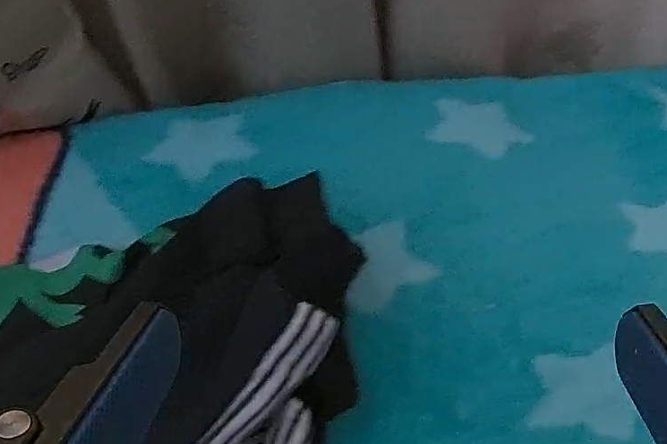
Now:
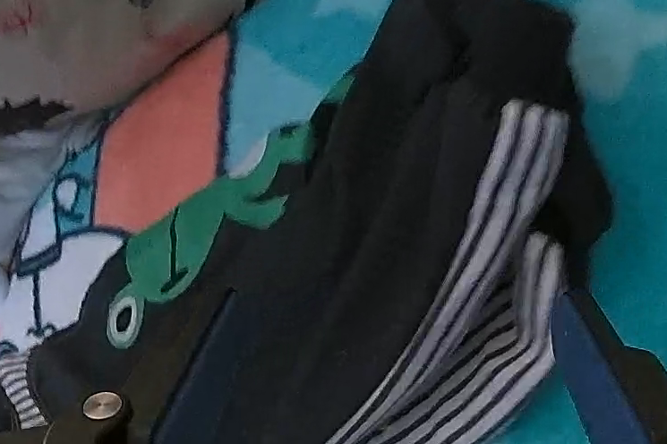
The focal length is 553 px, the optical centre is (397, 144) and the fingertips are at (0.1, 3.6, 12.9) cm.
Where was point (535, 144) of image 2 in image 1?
[313, 336]
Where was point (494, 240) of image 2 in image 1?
[267, 395]
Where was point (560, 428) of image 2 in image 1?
out of view
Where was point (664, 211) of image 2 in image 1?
[393, 405]
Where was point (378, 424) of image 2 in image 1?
out of view
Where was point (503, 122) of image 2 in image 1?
[296, 314]
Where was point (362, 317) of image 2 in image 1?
[155, 424]
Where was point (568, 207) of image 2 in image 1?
[324, 385]
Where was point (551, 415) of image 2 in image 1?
out of view
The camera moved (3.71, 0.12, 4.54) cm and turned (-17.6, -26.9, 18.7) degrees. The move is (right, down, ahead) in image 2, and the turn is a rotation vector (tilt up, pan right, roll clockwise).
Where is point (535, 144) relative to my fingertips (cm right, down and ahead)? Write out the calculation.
Match in image 1: (313, 336)
Lens distortion: small
Without the rotation = (313, 336) rotated by (17.6, 26.9, -18.7) degrees = (614, 138)
Shift in x = 614 - 535 = 79 px
Pixels from centre = 614 - 397 = 217 px
Depth = (focal length × move right - pixels from centre × move ahead) / shift = (553 × 3.71 - 217 × 4.54) / 79 = (2051.63 - 985.18) / 79 = 1066.45 / 79 = 13.5 cm
Right of the camera = (x - centre x) × depth / focal length = (535 - 397) × 13.5 / 553 = 3.4 cm
Down from the camera = (y - centre y) × depth / focal length = (144 - 144) × 13.5 / 553 = 0.0 cm
Offset = (right, down, depth) - fingertips = (3.4, 0.0, 13.5) - (0.1, 3.6, 12.9) = (3.3, -3.6, 0.6) cm
Would the fingertips close on that exact spot? no
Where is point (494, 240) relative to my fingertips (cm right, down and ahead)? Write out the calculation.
Match in image 1: (267, 395)
Lens distortion: too large to triangulate
Depth by eye ≈ 13.3 cm
Right of the camera = (x - centre x) × depth / focal length = (494 - 397) × 13.3 / 553 = 2.3 cm
Down from the camera = (y - centre y) × depth / focal length = (240 - 144) × 13.3 / 553 = 2.3 cm
Offset = (right, down, depth) - fingertips = (2.3, 2.3, 13.3) - (0.1, 3.6, 12.9) = (2.2, -1.3, 0.4) cm
Would the fingertips close on that exact spot? maybe
